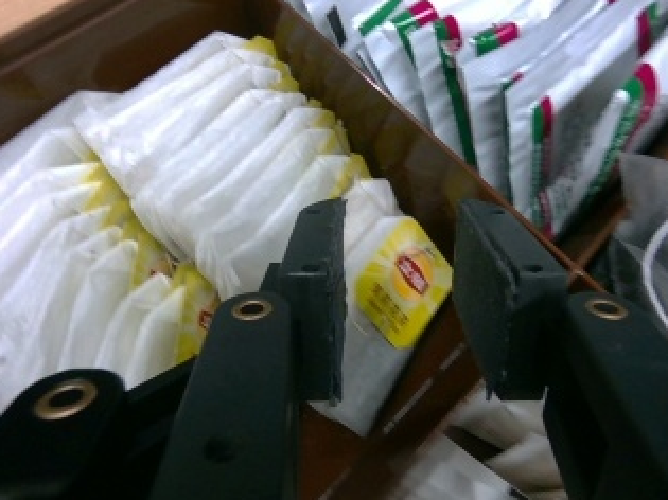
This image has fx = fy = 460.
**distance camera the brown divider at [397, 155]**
134 mm from the camera.

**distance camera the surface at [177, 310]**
119 mm from the camera.

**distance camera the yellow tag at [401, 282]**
131 mm from the camera.

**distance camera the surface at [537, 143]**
125 mm from the camera.

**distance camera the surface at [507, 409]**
105 mm from the camera.

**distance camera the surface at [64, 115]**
125 mm from the camera.

